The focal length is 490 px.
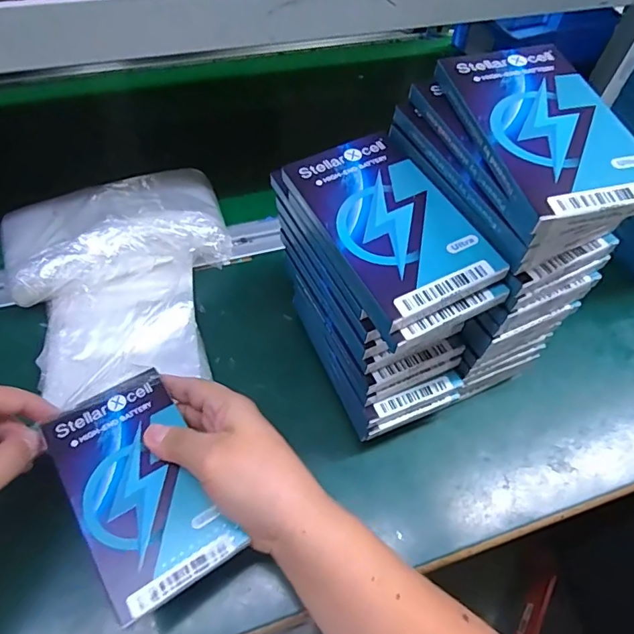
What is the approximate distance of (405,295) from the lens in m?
0.259

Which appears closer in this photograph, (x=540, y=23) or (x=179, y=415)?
(x=179, y=415)

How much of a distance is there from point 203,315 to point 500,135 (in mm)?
276

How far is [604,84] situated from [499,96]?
0.266m

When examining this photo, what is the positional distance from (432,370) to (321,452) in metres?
0.102

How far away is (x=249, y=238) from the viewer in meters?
0.486

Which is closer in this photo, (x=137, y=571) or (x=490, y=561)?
(x=137, y=571)

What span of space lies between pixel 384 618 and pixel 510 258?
0.671 ft

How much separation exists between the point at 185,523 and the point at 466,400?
23.3 centimetres

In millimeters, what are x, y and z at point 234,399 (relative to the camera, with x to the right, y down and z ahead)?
(-50, 50, 296)

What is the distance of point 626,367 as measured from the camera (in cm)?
42.4

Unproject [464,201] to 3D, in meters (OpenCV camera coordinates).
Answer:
(0.087, -0.068, 0.286)

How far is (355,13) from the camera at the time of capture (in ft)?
1.153

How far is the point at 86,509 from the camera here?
0.278 metres

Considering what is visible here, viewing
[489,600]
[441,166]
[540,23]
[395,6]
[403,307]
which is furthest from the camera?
[489,600]

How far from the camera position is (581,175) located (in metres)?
0.243

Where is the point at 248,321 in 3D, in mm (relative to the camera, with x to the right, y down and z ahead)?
(-61, 4, 432)

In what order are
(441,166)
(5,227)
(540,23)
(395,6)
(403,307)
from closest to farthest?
(403,307) → (441,166) → (395,6) → (5,227) → (540,23)

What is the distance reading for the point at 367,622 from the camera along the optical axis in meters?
0.256

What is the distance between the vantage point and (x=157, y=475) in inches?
11.61

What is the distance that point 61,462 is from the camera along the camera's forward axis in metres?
0.296

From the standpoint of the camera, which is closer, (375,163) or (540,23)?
(375,163)

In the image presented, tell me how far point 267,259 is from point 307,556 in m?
0.284
